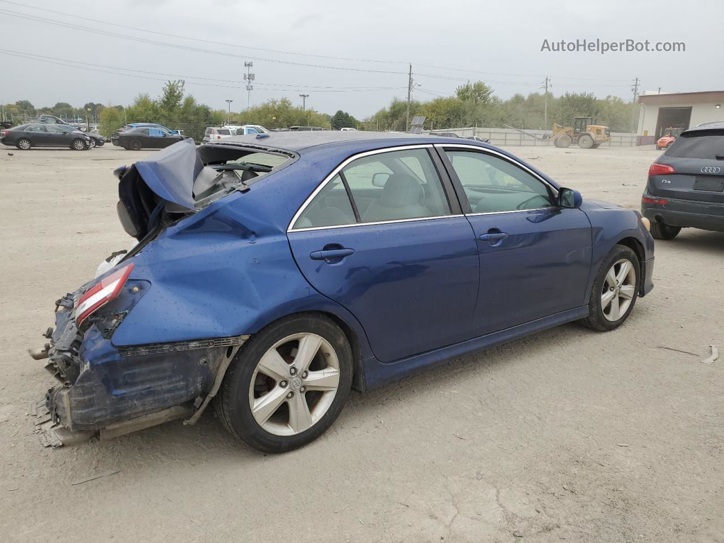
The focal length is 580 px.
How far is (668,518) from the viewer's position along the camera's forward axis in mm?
2588

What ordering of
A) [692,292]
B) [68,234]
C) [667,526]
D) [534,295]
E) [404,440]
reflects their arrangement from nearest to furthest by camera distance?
[667,526] → [404,440] → [534,295] → [692,292] → [68,234]

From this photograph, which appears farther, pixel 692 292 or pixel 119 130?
pixel 119 130

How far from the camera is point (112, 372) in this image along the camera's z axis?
8.36 ft

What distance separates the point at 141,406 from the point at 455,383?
205cm

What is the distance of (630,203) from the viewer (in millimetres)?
11945

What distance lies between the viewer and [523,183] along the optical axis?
13.8ft

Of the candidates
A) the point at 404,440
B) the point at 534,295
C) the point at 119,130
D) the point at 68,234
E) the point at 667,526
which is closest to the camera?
the point at 667,526

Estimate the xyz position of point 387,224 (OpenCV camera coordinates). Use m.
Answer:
(0.15, -0.27, 3.35)

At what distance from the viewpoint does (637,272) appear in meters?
4.98

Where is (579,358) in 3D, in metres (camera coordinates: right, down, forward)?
(1.59, 0.64, 4.28)

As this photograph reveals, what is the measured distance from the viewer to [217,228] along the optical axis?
288cm

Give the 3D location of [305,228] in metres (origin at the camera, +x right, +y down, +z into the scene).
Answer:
(-0.29, -0.22, 3.05)

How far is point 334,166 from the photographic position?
325 centimetres

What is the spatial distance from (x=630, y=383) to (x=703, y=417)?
19.7 inches

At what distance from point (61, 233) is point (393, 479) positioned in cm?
714

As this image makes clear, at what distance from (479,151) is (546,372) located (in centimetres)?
160

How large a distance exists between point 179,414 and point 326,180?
142cm

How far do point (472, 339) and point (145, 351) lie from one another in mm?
2045

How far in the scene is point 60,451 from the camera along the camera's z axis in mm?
3043

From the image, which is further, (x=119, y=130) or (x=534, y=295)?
(x=119, y=130)

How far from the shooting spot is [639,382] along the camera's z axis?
3.92m
